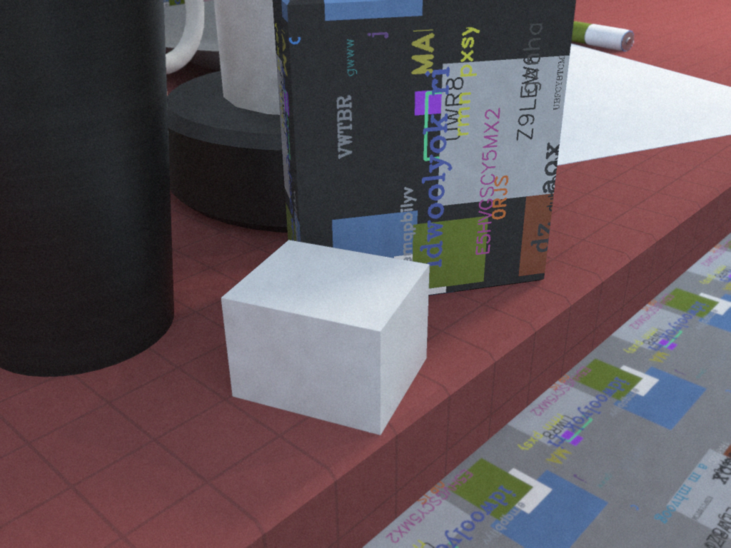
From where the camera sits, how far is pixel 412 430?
6.71 inches

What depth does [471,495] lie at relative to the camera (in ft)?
3.86

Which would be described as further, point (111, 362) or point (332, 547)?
point (111, 362)

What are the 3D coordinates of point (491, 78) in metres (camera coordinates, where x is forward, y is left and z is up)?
(0.190, -0.032, 0.050)

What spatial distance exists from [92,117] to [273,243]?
101 millimetres

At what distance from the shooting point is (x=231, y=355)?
17.0 cm

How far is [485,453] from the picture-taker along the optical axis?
1.26 metres

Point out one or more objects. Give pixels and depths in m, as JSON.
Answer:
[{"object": "block", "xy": [328, 333], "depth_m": 0.156}]

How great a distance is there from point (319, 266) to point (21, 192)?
0.07 m

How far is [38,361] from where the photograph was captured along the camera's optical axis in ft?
0.59

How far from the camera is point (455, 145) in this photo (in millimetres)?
197

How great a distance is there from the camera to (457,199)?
0.670ft

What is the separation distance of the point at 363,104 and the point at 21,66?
0.257ft

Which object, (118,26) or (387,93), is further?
(387,93)

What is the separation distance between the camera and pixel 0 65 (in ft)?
0.47

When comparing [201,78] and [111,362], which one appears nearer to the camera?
[111,362]

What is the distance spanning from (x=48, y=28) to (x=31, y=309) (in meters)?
0.07

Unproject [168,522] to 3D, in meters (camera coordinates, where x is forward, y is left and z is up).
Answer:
(0.141, 0.038, -0.047)
